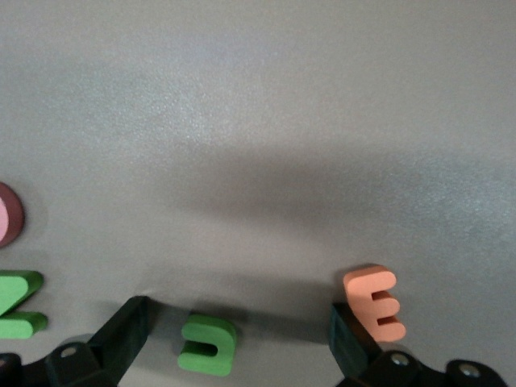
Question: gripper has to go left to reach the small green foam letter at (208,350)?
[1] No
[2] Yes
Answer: [2]

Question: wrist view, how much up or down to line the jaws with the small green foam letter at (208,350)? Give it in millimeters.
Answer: Down by 5 mm

